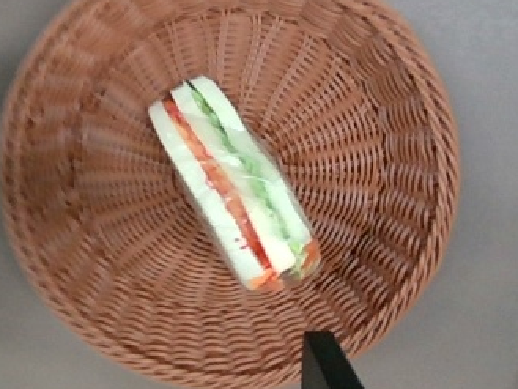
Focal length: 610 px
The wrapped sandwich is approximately 0.053 m in width.
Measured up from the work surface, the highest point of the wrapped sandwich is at 0.132 m.
